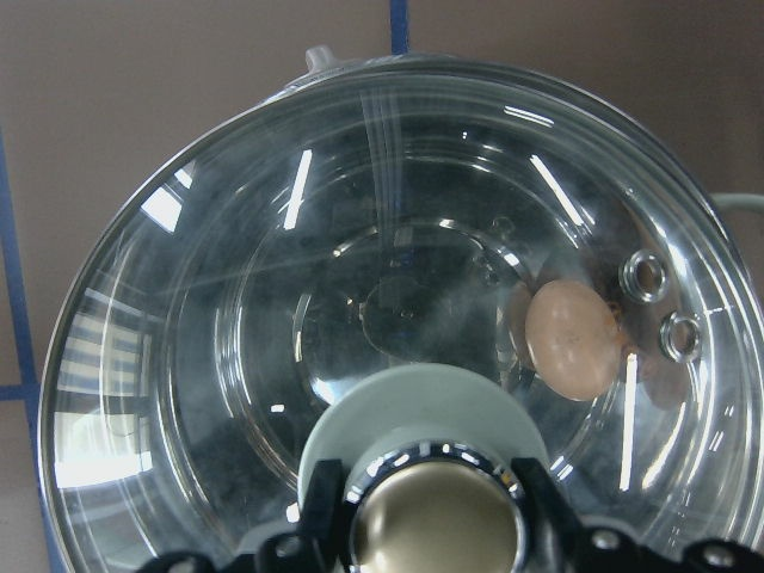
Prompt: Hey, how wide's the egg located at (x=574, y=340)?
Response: About 4.4 centimetres, judging by the image.

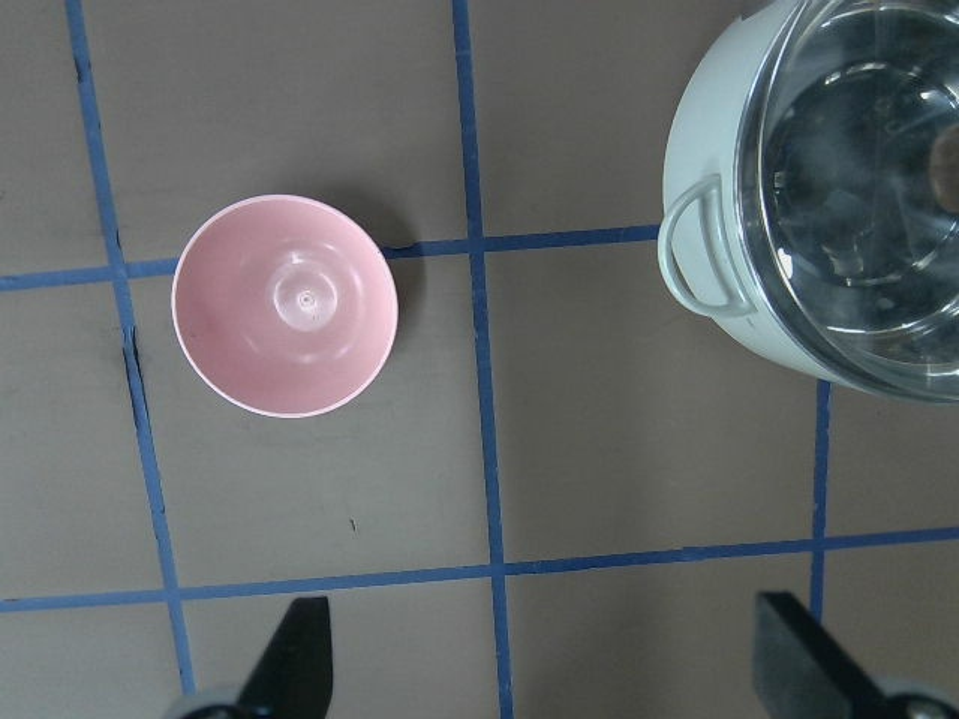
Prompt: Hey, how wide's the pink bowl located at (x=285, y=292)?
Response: About 13.4 centimetres, judging by the image.

